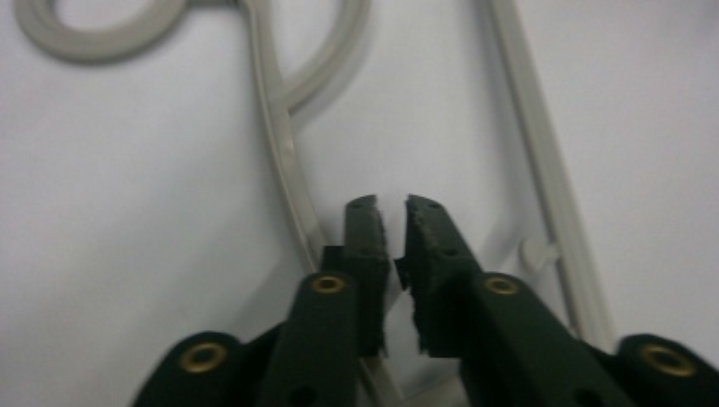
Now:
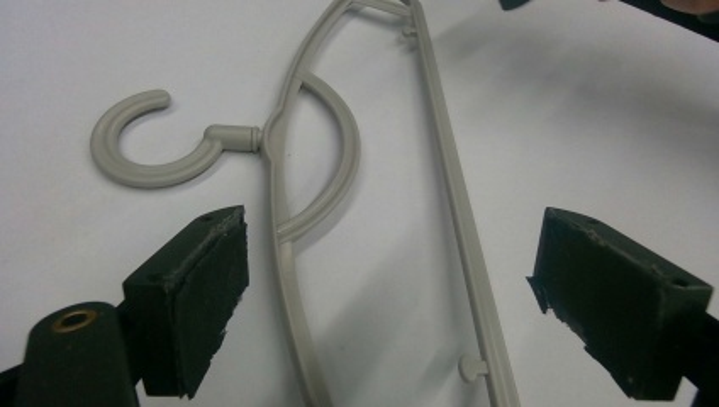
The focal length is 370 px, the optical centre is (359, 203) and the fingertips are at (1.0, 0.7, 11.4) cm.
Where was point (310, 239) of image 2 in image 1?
[314, 109]
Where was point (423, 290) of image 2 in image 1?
[467, 162]
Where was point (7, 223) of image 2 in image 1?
out of view
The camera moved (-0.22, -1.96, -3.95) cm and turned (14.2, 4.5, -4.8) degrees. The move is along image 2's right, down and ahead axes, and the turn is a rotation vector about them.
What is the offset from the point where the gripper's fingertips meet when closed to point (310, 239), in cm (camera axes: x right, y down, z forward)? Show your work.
In image 1: (314, 109)
Lens distortion: small
Corrected for the turn = (314, 109) rotated by (-14.2, -4.5, 4.8) degrees = (290, 198)
Shift in y = 198 - 239 = -41 px
Pixels from centre = 198 - 203 = -5 px
Depth = (focal length * move down - pixels from centre * move ahead) / shift = (370 * (-1.96) - (-5) * (-3.95)) / (-41) = (-725.2 - 19.75) / (-41) = -744.95 / (-41) = 18.2 cm
Right of the camera = (x - centre x) * depth / focal length = (310 - 359) * 18.2 / 370 = -2.4 cm
Down from the camera = (y - centre y) * depth / focal length = (239 - 203) * 18.2 / 370 = 1.8 cm
From the fingertips = (right, down, depth) - fingertips = (-2.4, 1.8, 18.2) - (1.0, 0.7, 11.4) = (-3.4, 1.1, 6.8) cm
Between the fingers? no
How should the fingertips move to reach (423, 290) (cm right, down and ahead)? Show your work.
In image 1: (467, 162)
Lens distortion: small
Corrected for the turn = (467, 162) rotated by (-14.2, -4.5, 4.8) degrees = (436, 262)
Shift in y = 262 - 290 = -28 px
Pixels from centre = 262 - 203 = 59 px
Depth = (focal length * move down - pixels from centre * move ahead) / shift = (370 * (-1.96) - 59 * (-3.95)) / (-28) = (-725.2 - (-233.05)) / (-28) = -492.15 / (-28) = 17.6 cm
Right of the camera = (x - centre x) * depth / focal length = (423 - 359) * 17.6 / 370 = 3.0 cm
Down from the camera = (y - centre y) * depth / focal length = (290 - 203) * 17.6 / 370 = 4.1 cm
From the fingertips = (right, down, depth) - fingertips = (3.0, 4.1, 17.6) - (1.0, 0.7, 11.4) = (2.0, 3.4, 6.2) cm
Between the fingers? no
